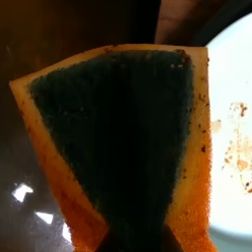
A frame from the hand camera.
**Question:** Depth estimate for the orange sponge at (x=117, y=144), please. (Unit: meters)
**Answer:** Roughly 0.091 m from the viewpoint.

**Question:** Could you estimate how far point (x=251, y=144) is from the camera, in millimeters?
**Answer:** I'd estimate 229 mm.

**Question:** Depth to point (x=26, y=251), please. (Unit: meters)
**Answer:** The depth is 0.228 m.

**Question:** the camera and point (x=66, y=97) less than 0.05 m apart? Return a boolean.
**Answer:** false

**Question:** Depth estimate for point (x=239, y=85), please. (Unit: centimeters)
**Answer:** It's about 21.7 cm away.

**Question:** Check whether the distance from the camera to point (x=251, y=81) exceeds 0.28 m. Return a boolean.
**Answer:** false

